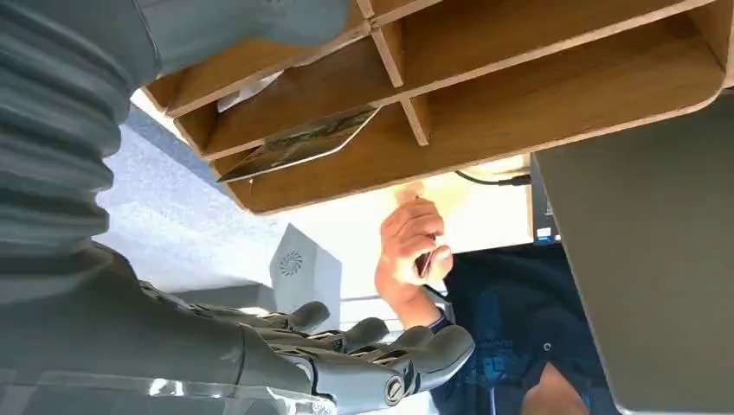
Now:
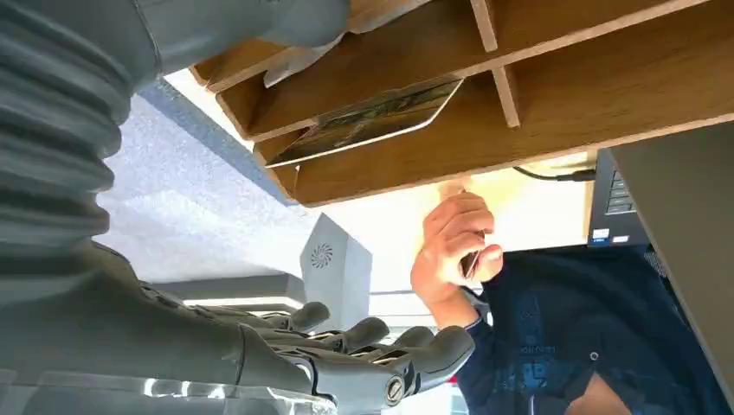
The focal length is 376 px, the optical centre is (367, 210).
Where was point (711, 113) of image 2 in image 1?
[560, 136]
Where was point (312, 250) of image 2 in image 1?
[282, 258]
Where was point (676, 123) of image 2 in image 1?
[538, 143]
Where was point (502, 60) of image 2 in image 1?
[409, 93]
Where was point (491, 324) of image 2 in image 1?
[453, 322]
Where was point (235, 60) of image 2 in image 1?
[191, 90]
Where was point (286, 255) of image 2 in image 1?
[255, 265]
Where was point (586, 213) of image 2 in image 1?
[529, 214]
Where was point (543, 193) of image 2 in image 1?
[486, 197]
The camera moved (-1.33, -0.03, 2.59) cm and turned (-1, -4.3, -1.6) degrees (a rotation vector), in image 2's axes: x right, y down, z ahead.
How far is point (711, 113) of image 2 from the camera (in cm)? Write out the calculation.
Same point in image 1: (560, 136)
Lens distortion: small
With the camera's turn undone = (560, 136) rotated by (1, 4.3, 1.6) degrees = (600, 132)
Parallax in x = 600 − 711 = -111 px
Pixels from centre = 600 − 367 = 233 px
Depth = (focal length × move right − pixels from centre × move ahead) ÷ parallax = (376 × (-1.33) − 233 × 2.59) ÷ (-111) = (-500.08 − 603.47) ÷ (-111) = -1103.55 ÷ (-111) = 9.9 cm
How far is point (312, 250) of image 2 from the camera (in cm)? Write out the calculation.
Same point in image 1: (282, 258)
Lens distortion: small
With the camera's turn undone = (282, 258) rotated by (1, 4.3, 1.6) degrees = (310, 249)
Parallax in x = 310 − 312 = -2 px, too small to triangulate
Depth by eye ≈ 137.7 cm
